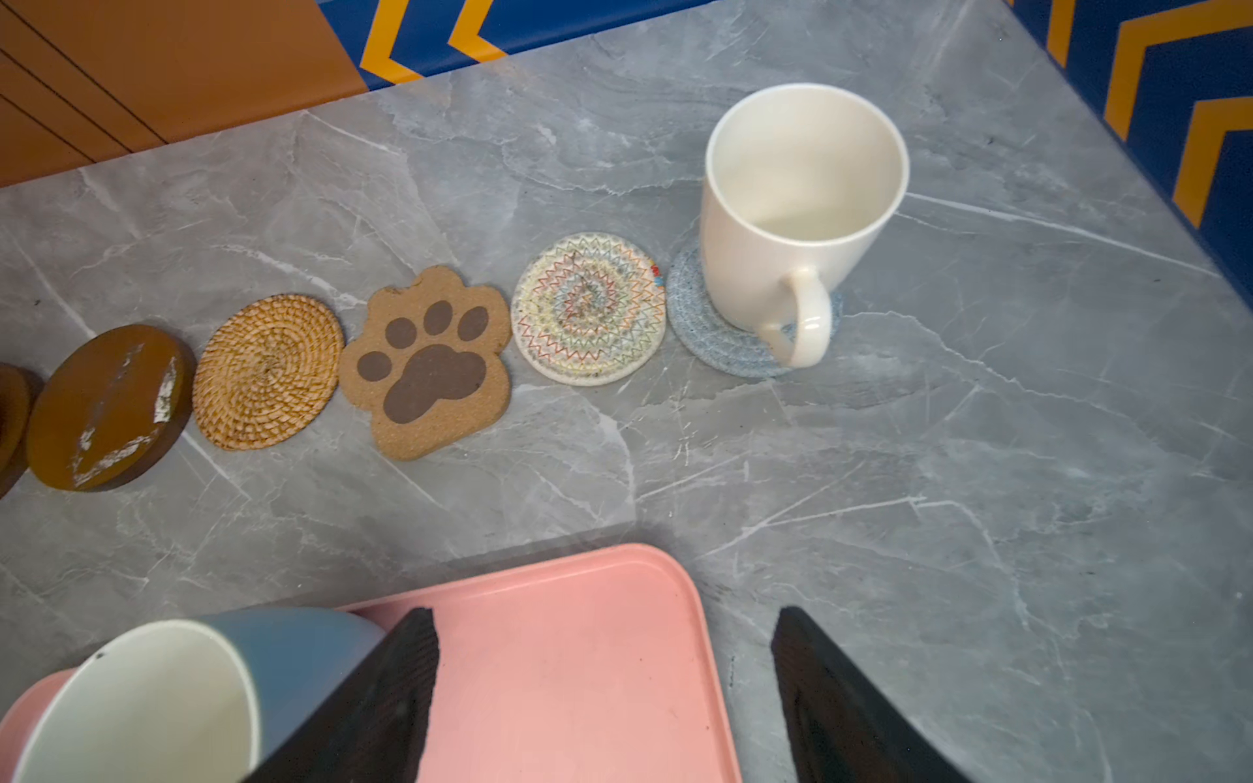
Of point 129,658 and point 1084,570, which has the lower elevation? Point 1084,570
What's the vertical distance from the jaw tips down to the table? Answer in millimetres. Approximately 153mm
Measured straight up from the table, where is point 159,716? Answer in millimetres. Approximately 78mm
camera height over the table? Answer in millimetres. Approximately 258mm
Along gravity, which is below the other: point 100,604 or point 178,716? Point 100,604
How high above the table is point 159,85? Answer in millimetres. Approximately 27mm
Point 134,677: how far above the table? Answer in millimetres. Approximately 96mm
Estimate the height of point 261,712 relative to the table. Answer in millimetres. Approximately 108mm
